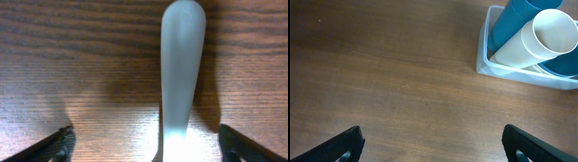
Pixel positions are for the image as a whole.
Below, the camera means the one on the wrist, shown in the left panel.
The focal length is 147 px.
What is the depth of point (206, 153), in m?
0.11
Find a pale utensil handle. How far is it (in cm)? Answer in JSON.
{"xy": [182, 67], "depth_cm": 7.5}
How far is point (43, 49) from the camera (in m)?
0.08
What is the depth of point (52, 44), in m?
0.08
